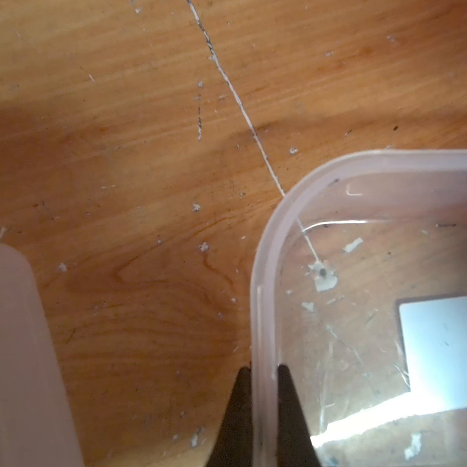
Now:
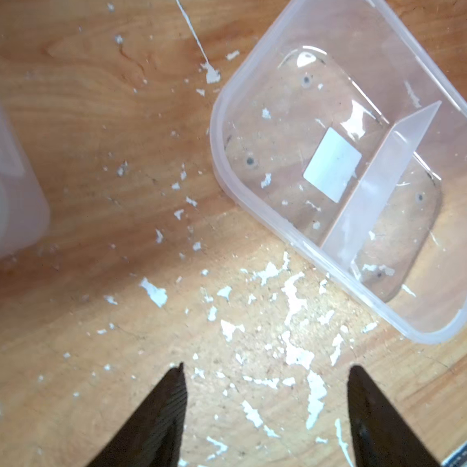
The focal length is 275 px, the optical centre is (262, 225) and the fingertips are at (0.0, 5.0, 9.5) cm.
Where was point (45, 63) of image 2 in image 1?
[116, 291]
